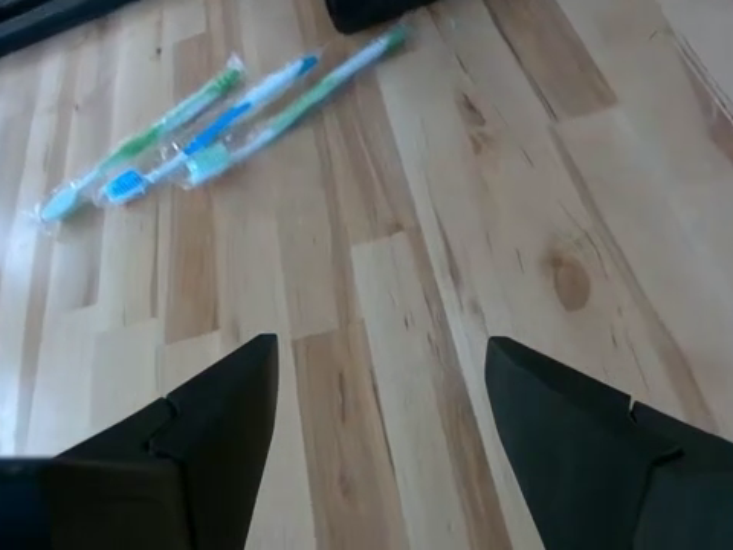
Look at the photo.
**I'd like the distance from the camera to point column 41, row 208. Answer in centimeters.**
37.7

**Need depth of point column 533, row 115 from the camera. Answer in centimeters.**
30.8

**Any idea how far point column 523, row 410 is from point column 611, row 214 (centimeters)?**
21.2

**Between point column 523, row 410 and point column 220, row 347, which is nearer the lens?**
point column 523, row 410

